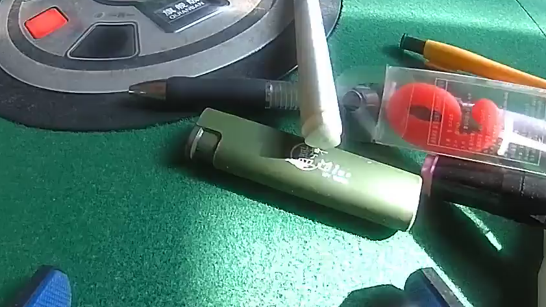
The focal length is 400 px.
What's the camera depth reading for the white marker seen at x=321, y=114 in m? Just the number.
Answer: 0.122
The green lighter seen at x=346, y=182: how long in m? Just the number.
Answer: 0.078
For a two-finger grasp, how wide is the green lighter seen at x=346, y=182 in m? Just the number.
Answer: 0.017
